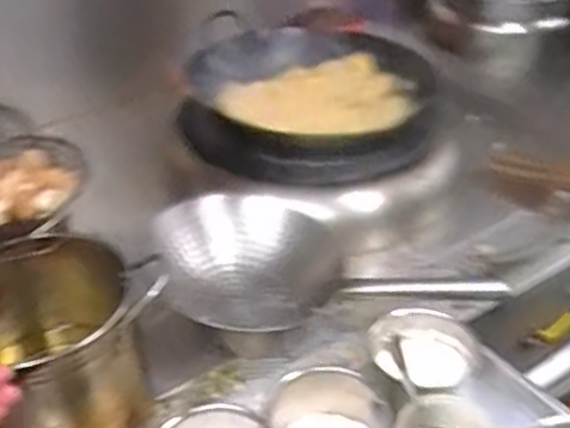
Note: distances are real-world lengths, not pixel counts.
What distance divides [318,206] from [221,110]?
25.8cm

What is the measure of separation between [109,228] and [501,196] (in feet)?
2.371

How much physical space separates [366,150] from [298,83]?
272 mm

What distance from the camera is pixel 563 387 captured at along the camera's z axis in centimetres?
149.3

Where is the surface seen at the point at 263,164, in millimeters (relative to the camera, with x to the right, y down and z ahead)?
(-37, -86, 1324)

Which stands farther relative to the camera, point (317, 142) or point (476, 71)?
point (476, 71)

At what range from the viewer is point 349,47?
1.586 meters

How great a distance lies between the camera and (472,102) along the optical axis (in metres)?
1.712

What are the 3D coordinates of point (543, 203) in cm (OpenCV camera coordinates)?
(46.7, -1.8, 138.2)

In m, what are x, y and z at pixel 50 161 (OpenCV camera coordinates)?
(-0.350, -0.078, 1.140)

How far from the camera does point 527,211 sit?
1.378 metres

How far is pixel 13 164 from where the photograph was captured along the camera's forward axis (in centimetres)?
114.4

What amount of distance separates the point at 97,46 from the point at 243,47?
1.820 feet

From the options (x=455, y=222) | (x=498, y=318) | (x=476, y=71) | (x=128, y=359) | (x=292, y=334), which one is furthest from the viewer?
(x=476, y=71)

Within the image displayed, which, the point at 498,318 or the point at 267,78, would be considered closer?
the point at 498,318

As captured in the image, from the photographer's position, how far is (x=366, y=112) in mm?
1502

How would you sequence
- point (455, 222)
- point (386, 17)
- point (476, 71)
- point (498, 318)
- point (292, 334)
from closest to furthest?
point (292, 334), point (498, 318), point (455, 222), point (386, 17), point (476, 71)

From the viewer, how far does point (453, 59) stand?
6.344ft

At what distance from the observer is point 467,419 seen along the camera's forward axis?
80.5 centimetres

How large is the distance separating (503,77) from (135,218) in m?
1.011

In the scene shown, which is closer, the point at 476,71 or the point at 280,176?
the point at 280,176

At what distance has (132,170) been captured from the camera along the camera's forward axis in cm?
146.1

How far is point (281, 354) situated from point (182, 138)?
544 millimetres
